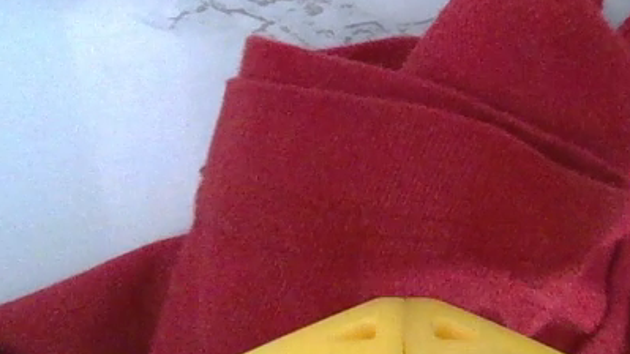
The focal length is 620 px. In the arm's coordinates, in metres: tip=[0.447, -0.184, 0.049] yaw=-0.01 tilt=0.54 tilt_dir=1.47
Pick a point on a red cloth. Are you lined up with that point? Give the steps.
Red cloth: pixel (504, 166)
Where the gripper would land: (397, 286)
Gap right in the picture ≈ 0.013 m
Gap up in the picture ≈ 0.026 m
Picture right, in the arm's axes = (cos(yaw), sin(yaw)) = (cos(-0.01), sin(-0.01)) = (1.000, -0.010)
Picture up, in the arm's axes = (-sin(yaw), cos(yaw)) = (0.010, 1.000)
Move = gap right × picture right + gap up × picture up = 0.013 × (1.000, -0.010) + 0.026 × (0.010, 1.000) = (0.013, 0.026) m
Goal = tip + move = (0.447, -0.184) + (0.013, 0.026) = (0.460, -0.158) m
Length of the move = √(0.013² + 0.026²) = 0.029 m
Lined up (within 0.02 m)? 0.029 ≥ 0.02, so no
